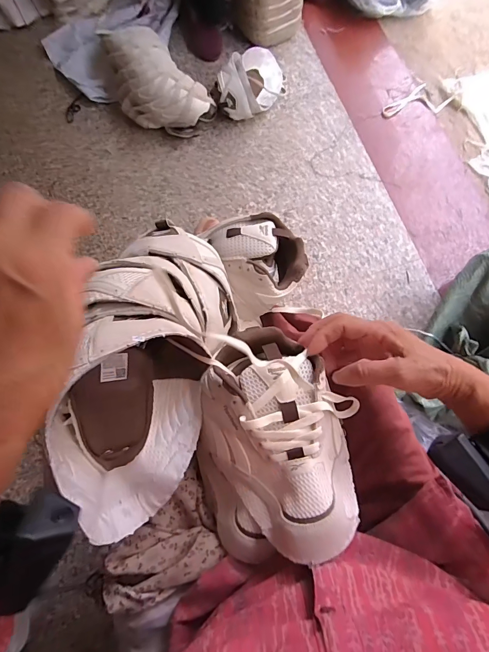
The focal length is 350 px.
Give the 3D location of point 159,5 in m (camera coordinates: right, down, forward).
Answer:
(-0.258, -0.973, 1.078)

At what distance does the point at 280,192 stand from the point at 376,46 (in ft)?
1.941

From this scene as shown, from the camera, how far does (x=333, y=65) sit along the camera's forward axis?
1057mm

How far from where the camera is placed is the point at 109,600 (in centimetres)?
36.1

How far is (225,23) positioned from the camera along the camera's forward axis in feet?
3.550

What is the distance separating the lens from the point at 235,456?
1.141ft

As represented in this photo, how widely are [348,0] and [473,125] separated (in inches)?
21.40

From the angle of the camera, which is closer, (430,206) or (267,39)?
(430,206)

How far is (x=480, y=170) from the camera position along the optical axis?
3.135ft

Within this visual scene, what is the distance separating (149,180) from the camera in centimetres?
97.8

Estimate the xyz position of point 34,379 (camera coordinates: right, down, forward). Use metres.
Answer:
(-0.101, 0.026, 0.171)

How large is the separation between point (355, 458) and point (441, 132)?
3.249 ft

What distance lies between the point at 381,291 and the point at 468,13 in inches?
40.76

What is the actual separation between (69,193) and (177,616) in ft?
3.210

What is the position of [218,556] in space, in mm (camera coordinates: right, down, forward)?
(-26, 234, 361)

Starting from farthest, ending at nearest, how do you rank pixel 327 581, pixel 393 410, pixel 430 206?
pixel 430 206 > pixel 393 410 > pixel 327 581

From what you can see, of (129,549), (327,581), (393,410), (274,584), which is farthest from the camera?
(393,410)

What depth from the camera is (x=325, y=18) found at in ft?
3.575

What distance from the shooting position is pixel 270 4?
98.3 centimetres

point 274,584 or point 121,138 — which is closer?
point 274,584

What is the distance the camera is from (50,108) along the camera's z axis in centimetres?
106.6

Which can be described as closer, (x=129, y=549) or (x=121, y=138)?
(x=129, y=549)

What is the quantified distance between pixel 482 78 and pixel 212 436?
4.184ft
